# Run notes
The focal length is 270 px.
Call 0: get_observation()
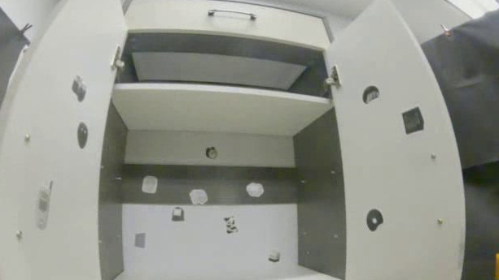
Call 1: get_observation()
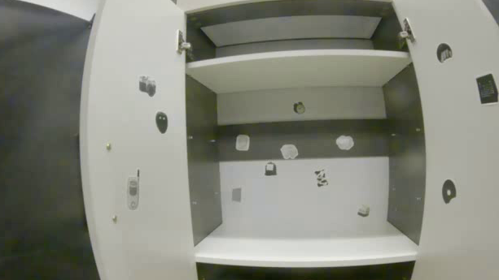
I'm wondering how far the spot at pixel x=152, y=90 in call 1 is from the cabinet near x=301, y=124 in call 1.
44.1 cm
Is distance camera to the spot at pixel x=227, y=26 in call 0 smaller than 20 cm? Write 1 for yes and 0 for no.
0
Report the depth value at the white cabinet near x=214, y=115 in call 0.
61.5 cm
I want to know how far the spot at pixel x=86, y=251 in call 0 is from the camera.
27.7 cm
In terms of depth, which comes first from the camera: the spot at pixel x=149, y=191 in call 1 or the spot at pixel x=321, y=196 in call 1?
the spot at pixel x=149, y=191 in call 1
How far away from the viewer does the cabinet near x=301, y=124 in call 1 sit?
70.5 cm
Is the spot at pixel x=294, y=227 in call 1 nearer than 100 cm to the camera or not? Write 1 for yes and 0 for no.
1
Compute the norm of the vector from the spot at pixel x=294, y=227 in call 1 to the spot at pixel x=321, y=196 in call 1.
12.3 cm
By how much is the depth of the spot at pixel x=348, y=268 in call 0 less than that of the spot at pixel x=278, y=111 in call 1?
30.3 cm
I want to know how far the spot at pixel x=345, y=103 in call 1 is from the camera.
68.8 cm
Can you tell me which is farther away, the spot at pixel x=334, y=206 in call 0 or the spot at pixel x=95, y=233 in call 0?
the spot at pixel x=334, y=206 in call 0
